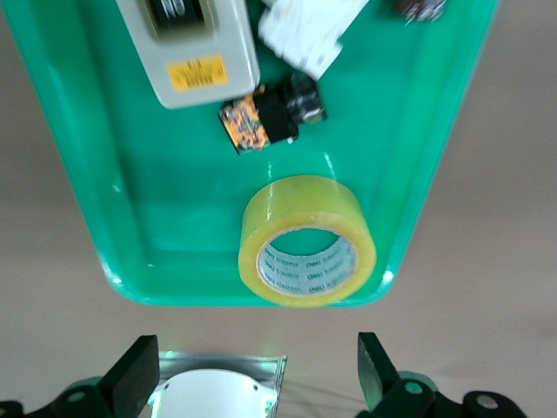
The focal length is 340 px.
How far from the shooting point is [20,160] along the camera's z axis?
262 mm

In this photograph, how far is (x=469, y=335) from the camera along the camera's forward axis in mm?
438

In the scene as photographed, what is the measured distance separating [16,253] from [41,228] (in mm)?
49

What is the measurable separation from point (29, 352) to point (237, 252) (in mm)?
331

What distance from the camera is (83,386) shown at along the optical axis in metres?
0.108

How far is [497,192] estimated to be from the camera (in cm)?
29.5

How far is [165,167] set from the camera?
0.267 metres

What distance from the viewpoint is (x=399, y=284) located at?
36.9 cm

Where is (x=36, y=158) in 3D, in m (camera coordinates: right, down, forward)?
(-0.191, -0.043, 0.261)

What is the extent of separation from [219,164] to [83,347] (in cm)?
33.6

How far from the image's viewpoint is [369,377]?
12.8 cm

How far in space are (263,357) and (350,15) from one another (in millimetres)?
415

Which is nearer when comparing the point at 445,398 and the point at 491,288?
the point at 445,398

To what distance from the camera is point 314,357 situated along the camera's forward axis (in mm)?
461

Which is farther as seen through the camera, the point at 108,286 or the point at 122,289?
the point at 108,286

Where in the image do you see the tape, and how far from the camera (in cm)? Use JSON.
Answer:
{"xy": [307, 241], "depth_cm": 32.4}

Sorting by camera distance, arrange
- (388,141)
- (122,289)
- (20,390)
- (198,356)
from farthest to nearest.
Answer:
(20,390) > (198,356) > (122,289) > (388,141)

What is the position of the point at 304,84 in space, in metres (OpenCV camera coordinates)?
(0.014, -0.078, 0.206)
